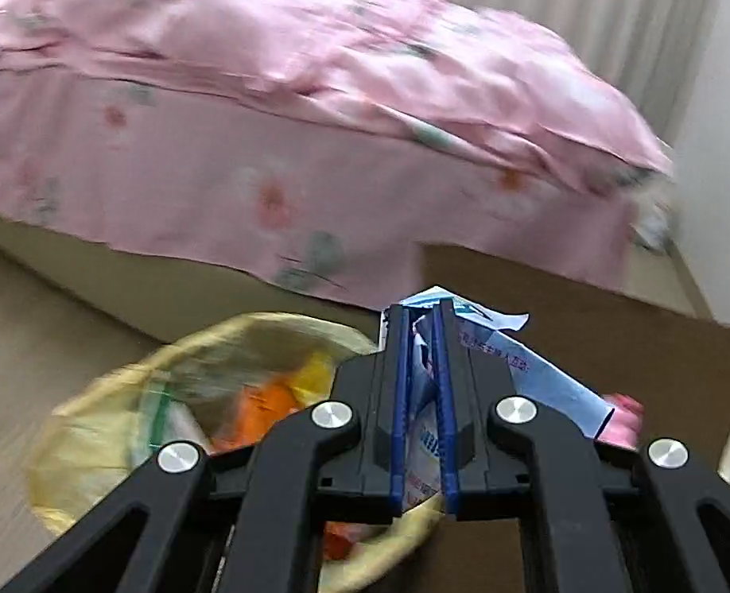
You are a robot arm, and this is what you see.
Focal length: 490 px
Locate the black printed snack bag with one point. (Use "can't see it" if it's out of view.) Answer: can't see it
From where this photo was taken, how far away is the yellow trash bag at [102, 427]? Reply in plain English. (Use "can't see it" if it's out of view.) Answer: It's 0.265 m away.
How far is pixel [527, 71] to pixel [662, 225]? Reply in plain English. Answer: Best guess: 1.543 m.
